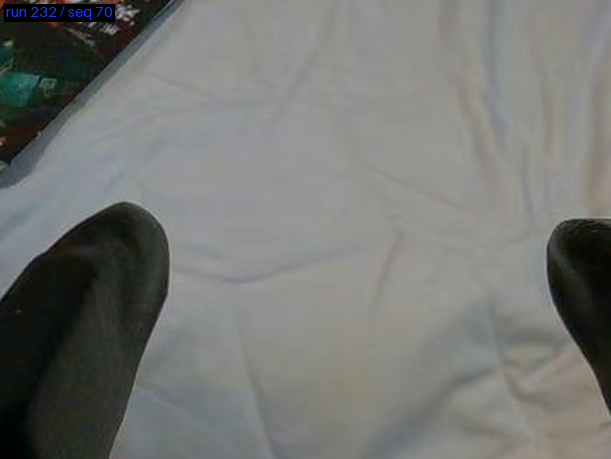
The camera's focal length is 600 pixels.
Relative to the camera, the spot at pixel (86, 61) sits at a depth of 332 mm.
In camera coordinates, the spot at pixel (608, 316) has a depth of 87 mm.
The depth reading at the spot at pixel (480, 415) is 262 mm.
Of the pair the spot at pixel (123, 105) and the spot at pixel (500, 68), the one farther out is the spot at pixel (500, 68).
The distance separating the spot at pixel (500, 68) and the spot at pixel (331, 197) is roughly 163 mm.
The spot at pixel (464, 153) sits 332 mm from the camera.
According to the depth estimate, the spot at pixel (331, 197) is 307 mm from the camera.
